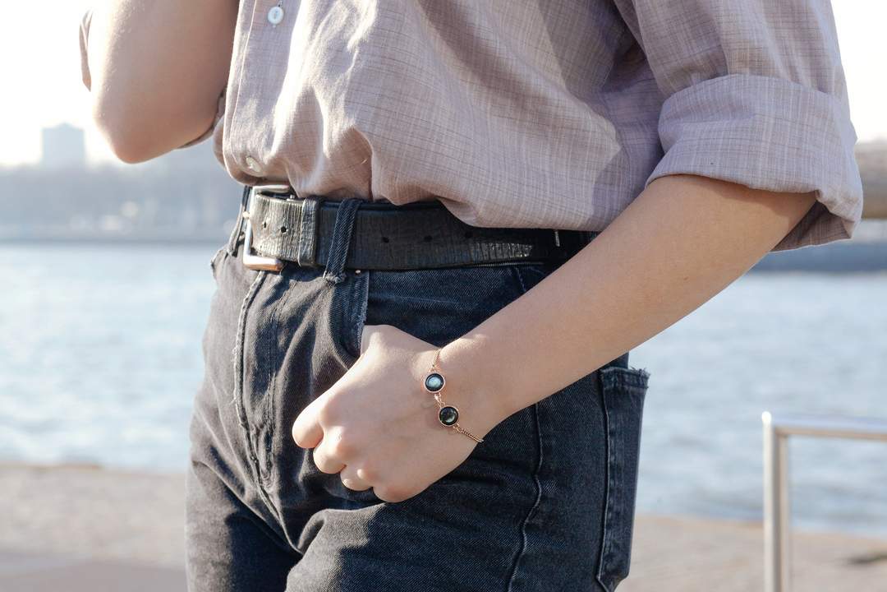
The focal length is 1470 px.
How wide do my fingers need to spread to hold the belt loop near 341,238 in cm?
About 1.2cm.
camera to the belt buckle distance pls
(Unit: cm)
Roughly 108.8cm.
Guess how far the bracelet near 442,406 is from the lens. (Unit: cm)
Somewhere near 91.8cm.
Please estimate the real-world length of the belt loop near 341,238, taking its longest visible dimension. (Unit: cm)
close to 5.8cm
